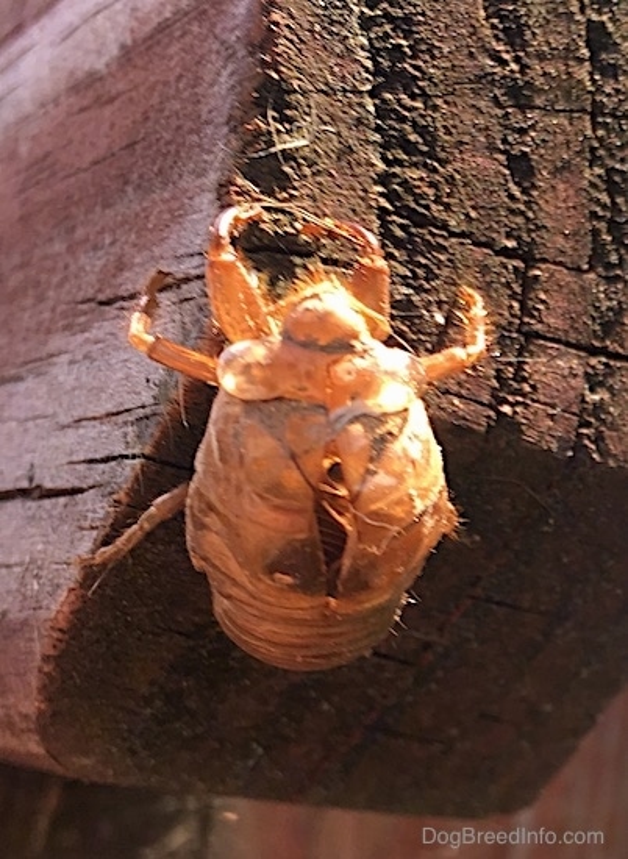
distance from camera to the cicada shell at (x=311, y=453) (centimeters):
11.0
